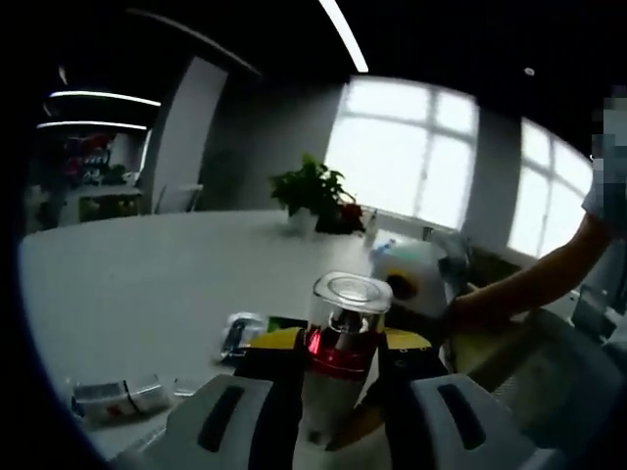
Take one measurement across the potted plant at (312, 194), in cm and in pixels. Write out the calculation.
True size ≈ 27.9 cm
Endpoints: (295, 171), (330, 218)
Size in pixels = sqrt((330 - 295)^2 + (218 - 171)^2) = 59 px
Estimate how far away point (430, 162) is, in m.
1.974
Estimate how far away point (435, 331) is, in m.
0.147
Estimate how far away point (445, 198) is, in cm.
198.3
